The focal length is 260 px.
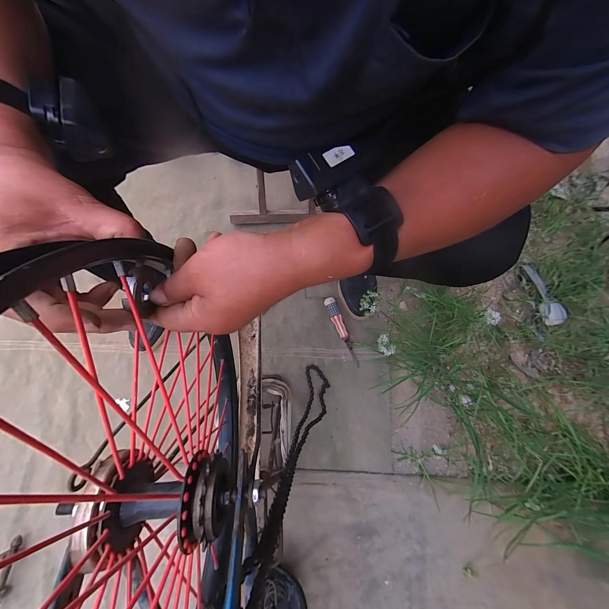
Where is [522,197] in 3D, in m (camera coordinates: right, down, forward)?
(0.170, -0.083, 0.199)

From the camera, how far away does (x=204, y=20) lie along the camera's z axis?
0.17 m

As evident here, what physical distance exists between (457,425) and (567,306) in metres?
0.42

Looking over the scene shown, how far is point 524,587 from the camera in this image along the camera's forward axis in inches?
20.95

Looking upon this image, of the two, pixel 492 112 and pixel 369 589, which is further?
pixel 369 589

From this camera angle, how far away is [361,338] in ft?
2.19

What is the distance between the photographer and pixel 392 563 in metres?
0.55

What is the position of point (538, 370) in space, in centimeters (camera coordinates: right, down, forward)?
(59.6, 16.7, 65.2)

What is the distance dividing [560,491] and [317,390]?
539 mm

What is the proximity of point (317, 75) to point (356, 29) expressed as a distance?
4.2 cm

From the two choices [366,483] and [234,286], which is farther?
[366,483]

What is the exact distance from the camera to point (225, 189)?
0.75 metres

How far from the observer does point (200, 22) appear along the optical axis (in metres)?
0.18

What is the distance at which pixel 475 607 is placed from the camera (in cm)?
52.5

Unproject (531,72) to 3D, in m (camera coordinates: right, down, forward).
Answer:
(0.131, -0.133, 0.147)

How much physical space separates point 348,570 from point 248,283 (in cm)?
70.9

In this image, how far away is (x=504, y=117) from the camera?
169 mm

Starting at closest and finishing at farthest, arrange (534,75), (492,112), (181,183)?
1. (534,75)
2. (492,112)
3. (181,183)

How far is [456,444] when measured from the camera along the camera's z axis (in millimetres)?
603

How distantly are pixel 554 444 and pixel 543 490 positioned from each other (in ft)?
0.34

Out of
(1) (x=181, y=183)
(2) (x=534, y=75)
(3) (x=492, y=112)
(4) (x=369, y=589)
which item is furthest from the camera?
(1) (x=181, y=183)

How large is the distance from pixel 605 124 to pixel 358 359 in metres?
0.56

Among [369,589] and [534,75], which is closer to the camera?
[534,75]
